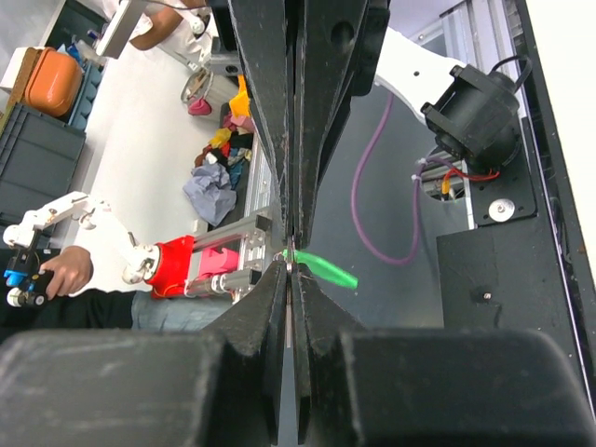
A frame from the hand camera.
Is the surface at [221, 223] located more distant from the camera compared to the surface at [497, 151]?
yes
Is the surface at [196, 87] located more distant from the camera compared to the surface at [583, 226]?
yes
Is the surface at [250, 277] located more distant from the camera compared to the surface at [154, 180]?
no
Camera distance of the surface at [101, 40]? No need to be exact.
roughly 706 mm
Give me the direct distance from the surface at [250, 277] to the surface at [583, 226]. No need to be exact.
roughly 529 mm
